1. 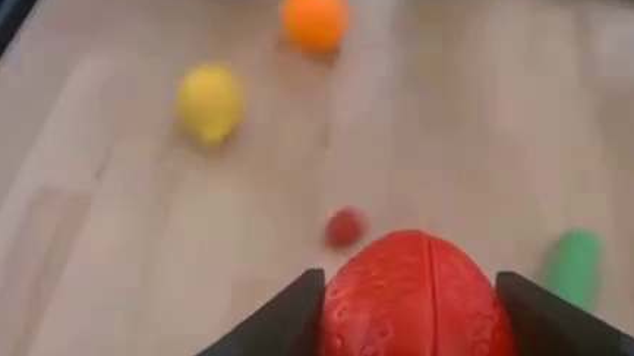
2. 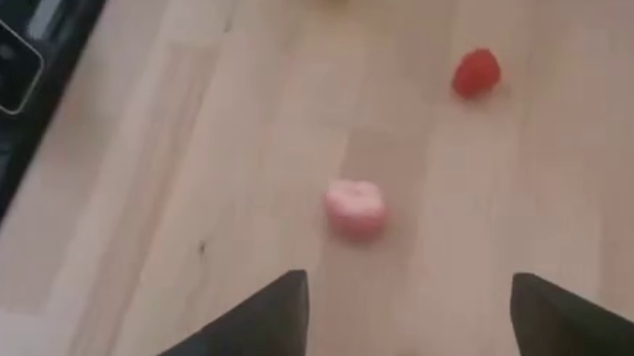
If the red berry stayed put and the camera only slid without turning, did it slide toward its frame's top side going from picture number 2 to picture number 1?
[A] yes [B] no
A
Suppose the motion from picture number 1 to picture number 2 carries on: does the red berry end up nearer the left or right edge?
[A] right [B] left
A
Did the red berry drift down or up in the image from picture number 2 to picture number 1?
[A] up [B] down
B
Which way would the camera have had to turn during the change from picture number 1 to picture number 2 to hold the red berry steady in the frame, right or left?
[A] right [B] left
A
